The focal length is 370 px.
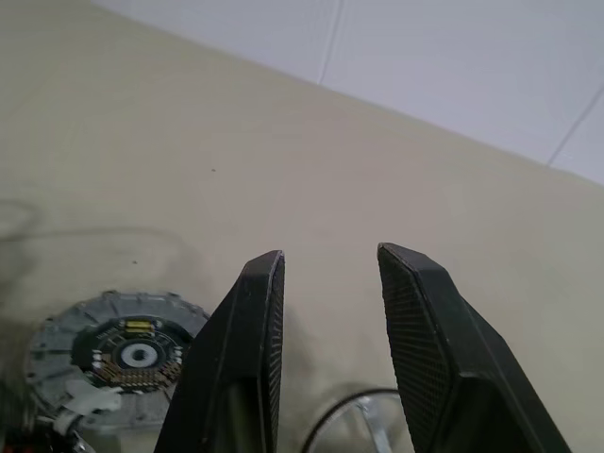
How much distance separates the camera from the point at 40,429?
14.1cm

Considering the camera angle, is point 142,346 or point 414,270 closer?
point 414,270

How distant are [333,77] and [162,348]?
51.9cm

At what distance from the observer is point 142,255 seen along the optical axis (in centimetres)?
24.6

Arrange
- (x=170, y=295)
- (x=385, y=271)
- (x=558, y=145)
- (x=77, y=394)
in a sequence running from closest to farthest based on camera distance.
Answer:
(x=385, y=271) < (x=77, y=394) < (x=170, y=295) < (x=558, y=145)

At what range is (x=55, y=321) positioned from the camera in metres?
0.182

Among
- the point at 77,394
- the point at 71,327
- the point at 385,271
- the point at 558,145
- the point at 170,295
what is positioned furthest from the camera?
the point at 558,145

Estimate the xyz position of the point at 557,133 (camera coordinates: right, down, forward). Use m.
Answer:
(0.387, -0.139, 0.551)

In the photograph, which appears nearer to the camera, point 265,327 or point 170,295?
point 265,327

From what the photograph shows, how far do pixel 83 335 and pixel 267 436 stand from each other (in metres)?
0.153

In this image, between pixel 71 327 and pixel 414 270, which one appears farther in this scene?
pixel 71 327

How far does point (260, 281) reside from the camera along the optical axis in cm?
7.5

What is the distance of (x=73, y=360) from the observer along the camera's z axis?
16.9 centimetres

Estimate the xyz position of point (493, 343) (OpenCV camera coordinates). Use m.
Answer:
(0.033, 0.019, 0.062)

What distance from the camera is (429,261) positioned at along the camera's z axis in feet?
0.262

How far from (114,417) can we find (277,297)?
11.5 centimetres

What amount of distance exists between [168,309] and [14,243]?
11.1 cm

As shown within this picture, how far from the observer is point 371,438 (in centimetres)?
19.3

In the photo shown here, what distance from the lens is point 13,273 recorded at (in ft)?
0.709

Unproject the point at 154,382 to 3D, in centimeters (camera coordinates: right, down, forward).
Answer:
(-6.5, 7.2, 17.1)

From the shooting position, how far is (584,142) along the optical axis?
1.791 ft

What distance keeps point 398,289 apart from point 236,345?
3.8cm

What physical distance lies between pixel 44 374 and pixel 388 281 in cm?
15.2
